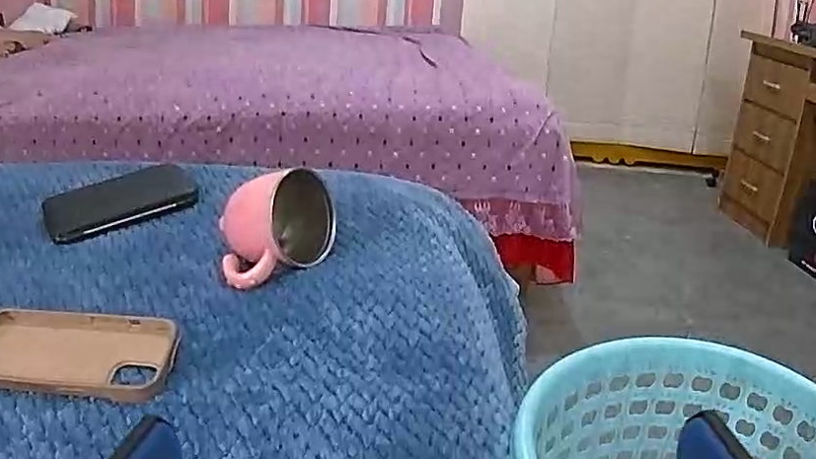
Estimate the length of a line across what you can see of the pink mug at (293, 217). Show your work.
Actual size ≈ 9.3 cm
Endpoints: (227, 242), (332, 203)
Size in pixels = sqrt((332 - 227)^2 + (242 - 203)^2) = 112 px
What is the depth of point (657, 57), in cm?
257.5
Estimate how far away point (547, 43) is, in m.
2.510
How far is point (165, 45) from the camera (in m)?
1.895
